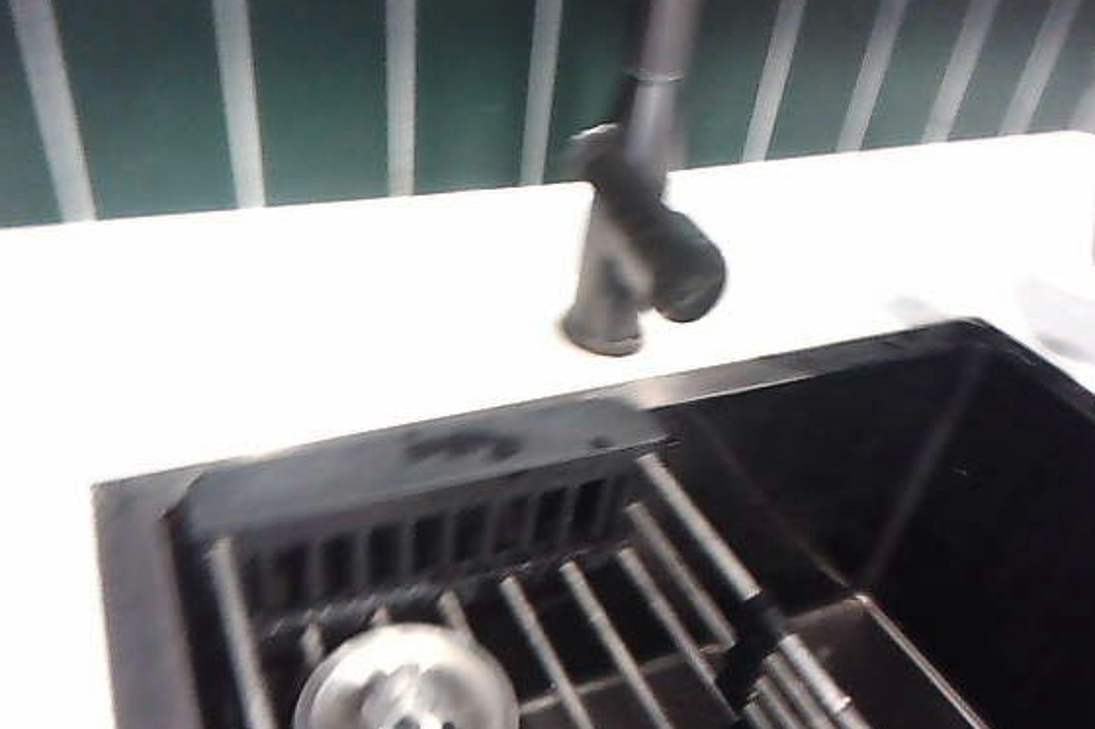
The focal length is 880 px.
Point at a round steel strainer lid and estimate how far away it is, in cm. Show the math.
Location: (429, 675)
Opposite edges: (294, 717), (515, 703)
Size in the image = sqrt((515 - 294)^2 + (717 - 703)^2) = 221 px
Real size ≈ 8.6 cm
Depth = focal length * real size / size in the image = 880 * 8.6 / 221 = 34.2 cm
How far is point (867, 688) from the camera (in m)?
0.558
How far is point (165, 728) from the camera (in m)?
0.272
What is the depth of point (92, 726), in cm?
27.2
